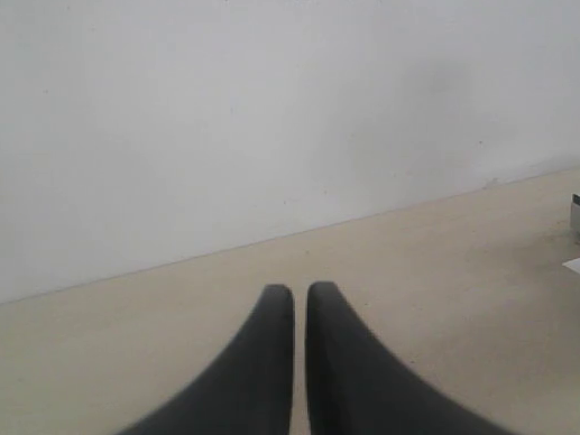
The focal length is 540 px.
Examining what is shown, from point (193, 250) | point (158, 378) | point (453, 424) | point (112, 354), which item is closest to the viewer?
point (453, 424)

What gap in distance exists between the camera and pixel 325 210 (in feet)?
2.297

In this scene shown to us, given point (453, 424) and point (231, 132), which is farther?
point (231, 132)

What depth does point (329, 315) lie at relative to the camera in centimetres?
9.8

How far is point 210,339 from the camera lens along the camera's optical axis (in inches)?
20.89

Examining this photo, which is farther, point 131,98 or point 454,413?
point 131,98

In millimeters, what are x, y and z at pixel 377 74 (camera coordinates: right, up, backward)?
(104, 170, -637)

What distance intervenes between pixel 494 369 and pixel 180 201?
1.300ft

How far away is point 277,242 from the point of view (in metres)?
0.683

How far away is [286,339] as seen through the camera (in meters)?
0.092

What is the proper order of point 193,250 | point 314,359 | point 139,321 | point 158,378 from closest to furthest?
point 314,359 → point 158,378 → point 139,321 → point 193,250

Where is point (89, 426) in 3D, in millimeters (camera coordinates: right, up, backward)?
(-164, -171, -455)

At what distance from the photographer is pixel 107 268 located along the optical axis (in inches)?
26.74

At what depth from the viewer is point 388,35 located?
0.619 metres

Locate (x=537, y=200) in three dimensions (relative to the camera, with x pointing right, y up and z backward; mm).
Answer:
(308, 22, -674)

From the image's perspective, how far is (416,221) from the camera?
0.671 m

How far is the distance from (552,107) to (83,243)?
614 millimetres

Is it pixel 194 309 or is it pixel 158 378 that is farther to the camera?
pixel 194 309

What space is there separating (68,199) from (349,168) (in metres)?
0.338

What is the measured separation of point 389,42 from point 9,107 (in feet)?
1.400

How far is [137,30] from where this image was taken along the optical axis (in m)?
0.573

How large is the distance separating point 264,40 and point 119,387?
0.385 meters

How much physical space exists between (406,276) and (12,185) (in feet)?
1.471
